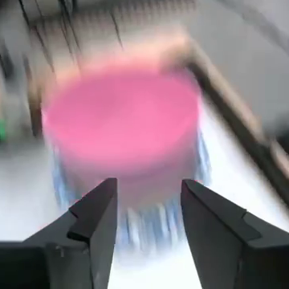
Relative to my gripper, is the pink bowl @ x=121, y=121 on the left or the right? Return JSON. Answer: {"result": "left"}
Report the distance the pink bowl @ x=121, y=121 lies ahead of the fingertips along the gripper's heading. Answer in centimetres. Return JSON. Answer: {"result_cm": 15.5}
